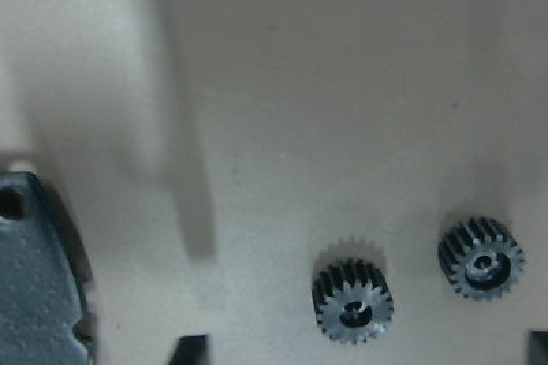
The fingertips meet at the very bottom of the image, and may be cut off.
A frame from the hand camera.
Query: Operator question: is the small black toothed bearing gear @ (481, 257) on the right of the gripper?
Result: Yep
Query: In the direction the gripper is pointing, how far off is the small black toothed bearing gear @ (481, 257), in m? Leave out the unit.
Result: 0.014
